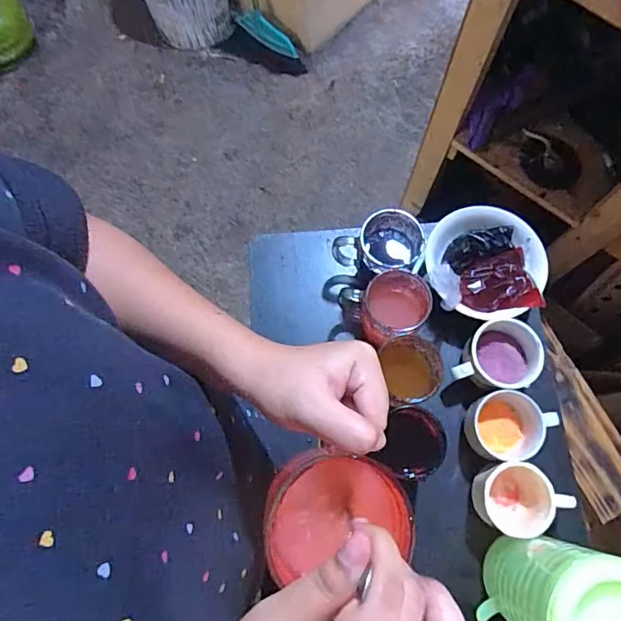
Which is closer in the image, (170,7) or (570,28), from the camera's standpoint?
(570,28)

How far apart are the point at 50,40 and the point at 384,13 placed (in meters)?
1.095

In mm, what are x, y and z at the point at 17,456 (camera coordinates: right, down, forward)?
(-122, 61, 216)

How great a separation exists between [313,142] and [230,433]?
1.291m

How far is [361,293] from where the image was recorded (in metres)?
0.566

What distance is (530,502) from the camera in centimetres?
57.3

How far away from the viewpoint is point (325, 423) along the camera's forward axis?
0.928 feet

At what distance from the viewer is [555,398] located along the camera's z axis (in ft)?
2.405

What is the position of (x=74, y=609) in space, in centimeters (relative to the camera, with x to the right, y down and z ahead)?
(-10.1, 12.9, 22.2)

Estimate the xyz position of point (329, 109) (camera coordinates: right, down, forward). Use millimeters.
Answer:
(66, -649, 1540)

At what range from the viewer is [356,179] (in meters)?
1.501

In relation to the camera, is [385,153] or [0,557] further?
[385,153]

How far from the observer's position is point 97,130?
1522mm

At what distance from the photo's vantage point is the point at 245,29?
152.1 cm

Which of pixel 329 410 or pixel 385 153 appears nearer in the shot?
pixel 329 410

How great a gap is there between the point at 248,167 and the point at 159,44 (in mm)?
526

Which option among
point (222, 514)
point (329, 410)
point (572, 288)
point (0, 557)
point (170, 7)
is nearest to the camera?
point (0, 557)

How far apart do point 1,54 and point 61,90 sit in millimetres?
170

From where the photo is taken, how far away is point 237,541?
1.224 ft

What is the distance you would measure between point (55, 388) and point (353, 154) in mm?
1400

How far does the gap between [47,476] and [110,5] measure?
179.3 cm

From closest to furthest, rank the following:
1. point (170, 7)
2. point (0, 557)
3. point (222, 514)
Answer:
point (0, 557) < point (222, 514) < point (170, 7)

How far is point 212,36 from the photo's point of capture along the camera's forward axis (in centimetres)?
152.0
